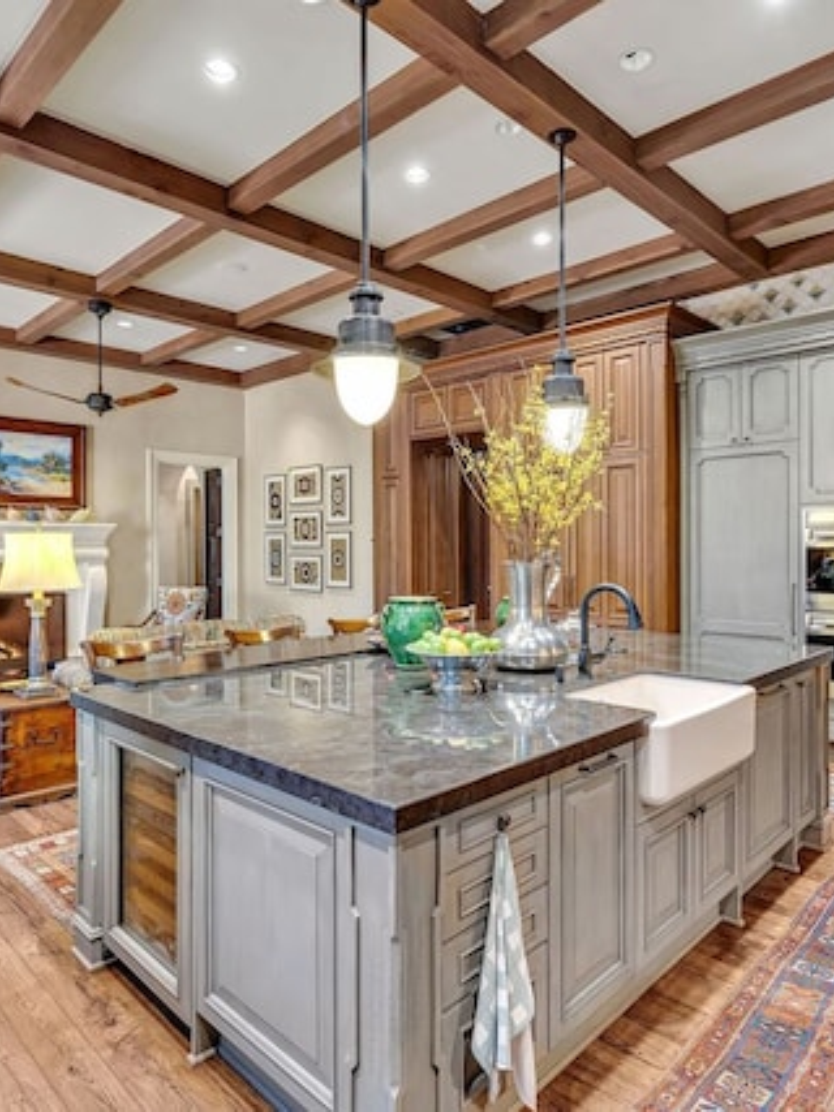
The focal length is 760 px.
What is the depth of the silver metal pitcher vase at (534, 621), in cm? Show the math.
Edge pixels: (535, 557), (534, 671)
Real size ≈ 37.5 cm
Apparent size = √((535 − 534)² + (671 − 557)²) = 114 px
Depth = focal length × real size ÷ apparent size = 760 × 37.5 ÷ 114 = 250.0 cm
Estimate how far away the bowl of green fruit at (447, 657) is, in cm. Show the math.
Edge pixels: (406, 649), (499, 649)
Real size ≈ 27.8 cm
Apparent size = 499 − 406 = 93 px
Depth = focal length × real size ÷ apparent size = 760 × 27.8 ÷ 93 = 227.2 cm
